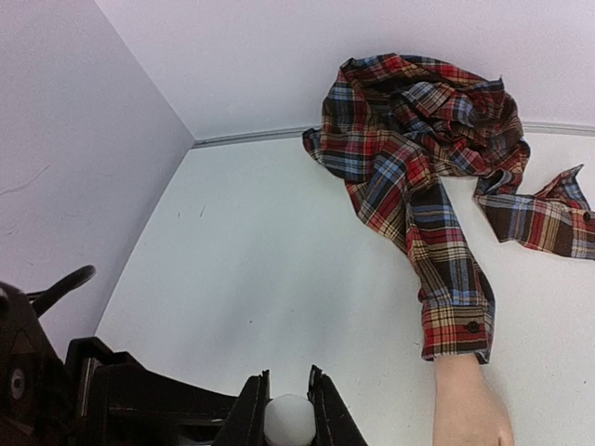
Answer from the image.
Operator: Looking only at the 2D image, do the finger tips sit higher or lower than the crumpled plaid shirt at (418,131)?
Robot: lower
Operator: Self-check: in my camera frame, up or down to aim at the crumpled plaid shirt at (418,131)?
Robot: up
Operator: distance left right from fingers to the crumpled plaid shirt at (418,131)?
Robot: right by 18.9 centimeters
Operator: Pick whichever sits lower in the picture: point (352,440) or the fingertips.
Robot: point (352,440)
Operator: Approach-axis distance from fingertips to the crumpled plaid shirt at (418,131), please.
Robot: 39.2 centimeters
